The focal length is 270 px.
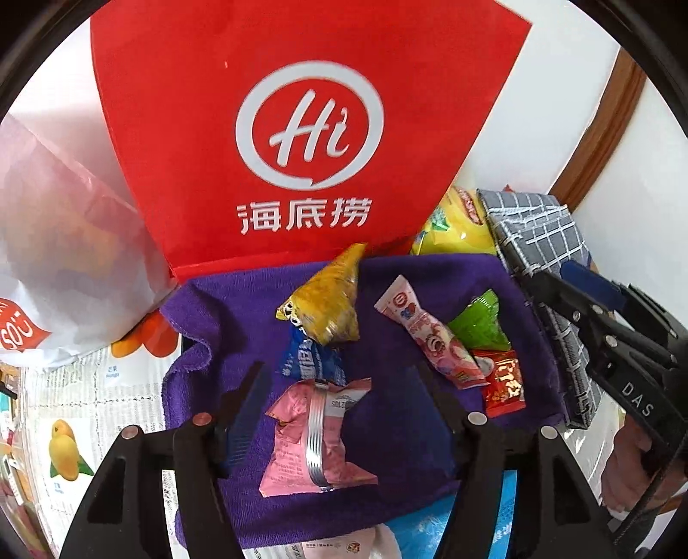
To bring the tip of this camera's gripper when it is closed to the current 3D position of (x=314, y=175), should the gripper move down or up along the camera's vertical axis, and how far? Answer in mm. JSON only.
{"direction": "up", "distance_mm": 112}

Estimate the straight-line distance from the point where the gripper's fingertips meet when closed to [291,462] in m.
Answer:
0.072

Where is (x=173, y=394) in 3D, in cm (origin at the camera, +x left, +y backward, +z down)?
(11.4, -14.8, 6.6)

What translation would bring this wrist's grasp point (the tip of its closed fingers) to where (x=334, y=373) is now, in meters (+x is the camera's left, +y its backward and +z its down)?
(0.003, -0.061, 0.021)

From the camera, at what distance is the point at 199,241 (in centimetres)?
17.1

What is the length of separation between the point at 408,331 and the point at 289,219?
146mm

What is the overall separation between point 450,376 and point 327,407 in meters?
0.120

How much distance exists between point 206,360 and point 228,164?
0.128m

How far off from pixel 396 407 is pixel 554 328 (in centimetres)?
20.4

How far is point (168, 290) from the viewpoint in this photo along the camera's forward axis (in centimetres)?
21.9

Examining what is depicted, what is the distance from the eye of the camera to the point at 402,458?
180 mm

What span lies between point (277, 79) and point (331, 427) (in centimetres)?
19.1

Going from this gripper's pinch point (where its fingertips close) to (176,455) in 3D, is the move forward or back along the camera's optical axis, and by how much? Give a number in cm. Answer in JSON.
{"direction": "back", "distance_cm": 7.7}

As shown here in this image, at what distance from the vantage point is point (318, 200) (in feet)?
0.558

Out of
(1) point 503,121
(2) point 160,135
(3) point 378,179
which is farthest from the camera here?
(1) point 503,121

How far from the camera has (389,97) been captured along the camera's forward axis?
11.2cm

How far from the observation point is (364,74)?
3.83 inches

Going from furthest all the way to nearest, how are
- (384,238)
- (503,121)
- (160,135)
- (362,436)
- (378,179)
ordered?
1. (503,121)
2. (384,238)
3. (362,436)
4. (378,179)
5. (160,135)

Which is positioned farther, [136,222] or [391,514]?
[136,222]

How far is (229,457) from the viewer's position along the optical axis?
64 millimetres

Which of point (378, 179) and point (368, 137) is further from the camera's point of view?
point (378, 179)

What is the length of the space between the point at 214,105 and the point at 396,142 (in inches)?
4.22

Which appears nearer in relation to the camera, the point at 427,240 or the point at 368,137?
the point at 368,137

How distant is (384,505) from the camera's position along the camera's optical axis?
0.139 meters

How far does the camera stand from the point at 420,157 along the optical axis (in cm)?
15.3

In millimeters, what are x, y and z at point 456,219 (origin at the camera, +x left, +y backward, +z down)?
(-139, -280, -94)

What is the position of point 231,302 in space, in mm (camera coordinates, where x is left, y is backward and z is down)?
(91, -213, 3)
